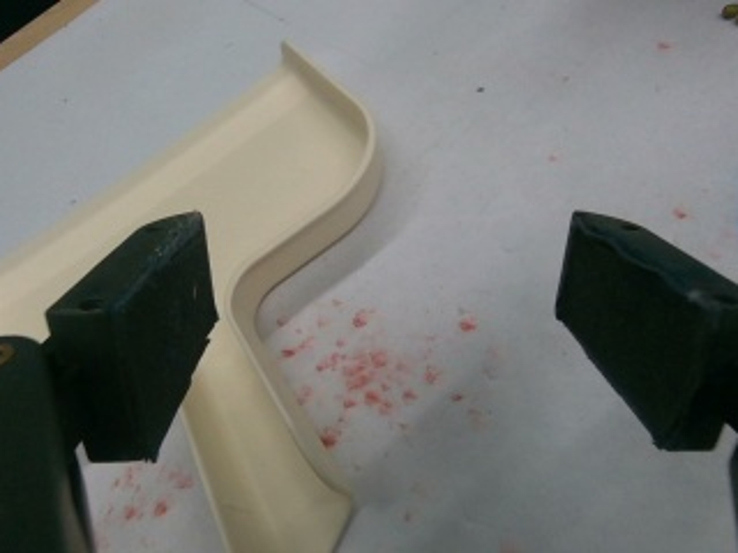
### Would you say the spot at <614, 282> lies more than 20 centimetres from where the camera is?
no

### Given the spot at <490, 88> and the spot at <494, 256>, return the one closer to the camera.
the spot at <494, 256>

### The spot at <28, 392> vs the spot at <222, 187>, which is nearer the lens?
the spot at <28, 392>

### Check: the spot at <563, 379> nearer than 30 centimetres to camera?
yes

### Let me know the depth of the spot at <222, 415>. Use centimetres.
roughly 15 centimetres

